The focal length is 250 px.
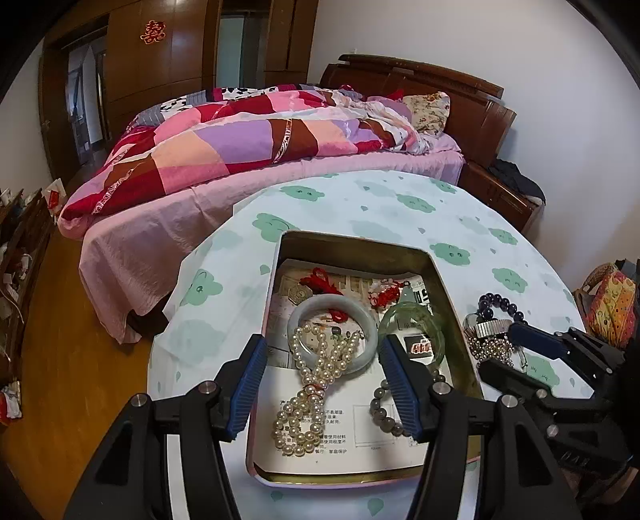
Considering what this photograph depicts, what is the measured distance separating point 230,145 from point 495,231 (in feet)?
2.425

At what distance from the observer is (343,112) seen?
103.6 cm

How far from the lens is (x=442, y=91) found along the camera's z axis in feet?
4.023

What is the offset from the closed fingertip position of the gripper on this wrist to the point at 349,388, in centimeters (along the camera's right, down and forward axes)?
(2.0, 4.9, 3.8)

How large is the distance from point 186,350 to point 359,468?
0.515ft

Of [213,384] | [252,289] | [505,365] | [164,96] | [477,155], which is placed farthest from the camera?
[164,96]

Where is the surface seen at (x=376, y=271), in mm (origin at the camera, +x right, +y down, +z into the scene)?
(56, -4, 252)

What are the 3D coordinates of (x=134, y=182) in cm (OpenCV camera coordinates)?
(-54.0, -26.8, 51.5)

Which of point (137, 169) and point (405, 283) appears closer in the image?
point (405, 283)

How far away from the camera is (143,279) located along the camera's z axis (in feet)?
2.029

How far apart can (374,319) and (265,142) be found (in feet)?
2.363

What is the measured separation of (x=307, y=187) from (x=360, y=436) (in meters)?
0.335

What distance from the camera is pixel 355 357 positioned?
17.8 centimetres

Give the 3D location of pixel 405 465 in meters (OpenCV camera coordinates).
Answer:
(0.057, 0.131, 0.126)

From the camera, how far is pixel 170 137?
26.22 inches

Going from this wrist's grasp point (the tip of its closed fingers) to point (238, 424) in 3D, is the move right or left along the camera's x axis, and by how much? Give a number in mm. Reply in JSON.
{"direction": "left", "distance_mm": 28}

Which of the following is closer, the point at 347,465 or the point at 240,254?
the point at 347,465

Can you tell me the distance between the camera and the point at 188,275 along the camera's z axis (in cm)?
26.0

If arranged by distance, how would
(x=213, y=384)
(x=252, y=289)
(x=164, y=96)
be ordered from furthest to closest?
1. (x=164, y=96)
2. (x=252, y=289)
3. (x=213, y=384)

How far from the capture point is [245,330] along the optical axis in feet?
0.620

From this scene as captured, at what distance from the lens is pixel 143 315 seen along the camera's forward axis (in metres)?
0.664

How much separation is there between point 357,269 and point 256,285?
0.103 metres

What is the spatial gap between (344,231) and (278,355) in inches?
7.28

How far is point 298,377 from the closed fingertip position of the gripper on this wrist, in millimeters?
57

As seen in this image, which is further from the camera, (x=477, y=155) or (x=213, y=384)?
(x=477, y=155)

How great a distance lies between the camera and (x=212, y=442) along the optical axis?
5.1 cm

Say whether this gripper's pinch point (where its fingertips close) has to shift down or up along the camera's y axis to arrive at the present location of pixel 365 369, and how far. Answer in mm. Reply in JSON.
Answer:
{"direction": "down", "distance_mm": 39}
